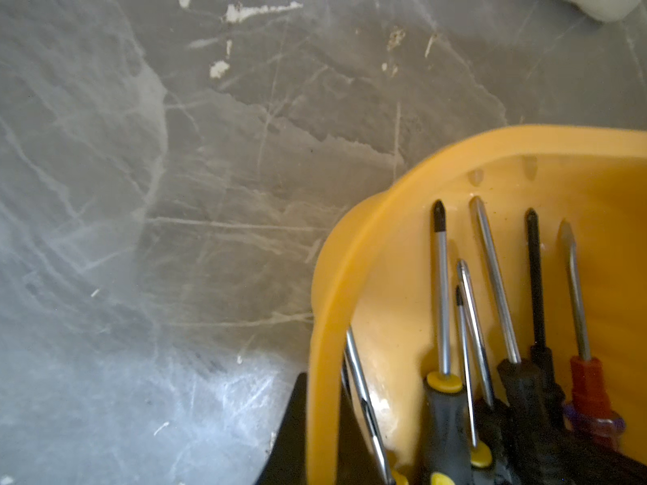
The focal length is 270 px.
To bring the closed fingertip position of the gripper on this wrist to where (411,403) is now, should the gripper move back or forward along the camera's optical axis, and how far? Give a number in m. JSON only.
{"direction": "forward", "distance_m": 0.030}

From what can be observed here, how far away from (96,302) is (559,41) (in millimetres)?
215

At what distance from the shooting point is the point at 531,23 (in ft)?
0.39

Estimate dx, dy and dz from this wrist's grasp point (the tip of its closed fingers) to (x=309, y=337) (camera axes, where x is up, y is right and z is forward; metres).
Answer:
(0.012, -0.003, 0.017)

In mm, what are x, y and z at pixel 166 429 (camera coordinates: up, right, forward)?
(-68, -61, 104)

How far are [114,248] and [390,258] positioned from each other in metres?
0.10

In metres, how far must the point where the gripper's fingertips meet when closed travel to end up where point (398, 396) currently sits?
0.05

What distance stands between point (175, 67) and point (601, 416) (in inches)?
8.71

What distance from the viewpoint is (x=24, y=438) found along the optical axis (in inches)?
3.66

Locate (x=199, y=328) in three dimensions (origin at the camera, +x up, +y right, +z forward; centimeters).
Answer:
(-3.1, -4.7, 10.2)

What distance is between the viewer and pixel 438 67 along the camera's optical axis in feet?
0.37

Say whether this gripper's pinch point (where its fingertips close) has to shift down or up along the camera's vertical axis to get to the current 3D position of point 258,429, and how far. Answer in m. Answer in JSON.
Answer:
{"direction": "down", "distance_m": 0.024}

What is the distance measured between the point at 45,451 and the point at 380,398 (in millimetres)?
128

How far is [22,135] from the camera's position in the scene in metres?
0.08

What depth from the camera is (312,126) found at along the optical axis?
104 millimetres

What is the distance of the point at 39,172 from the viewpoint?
0.08 metres

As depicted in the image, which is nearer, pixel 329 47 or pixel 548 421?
pixel 329 47

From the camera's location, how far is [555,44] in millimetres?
123

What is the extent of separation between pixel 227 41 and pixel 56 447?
0.15 m

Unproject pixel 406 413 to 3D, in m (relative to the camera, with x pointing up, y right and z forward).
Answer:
(-0.072, 0.037, 0.126)

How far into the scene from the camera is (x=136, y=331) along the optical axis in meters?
0.10

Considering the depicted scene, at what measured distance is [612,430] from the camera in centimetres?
12.4

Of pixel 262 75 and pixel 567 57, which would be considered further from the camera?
pixel 567 57

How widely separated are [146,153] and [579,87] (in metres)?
0.19
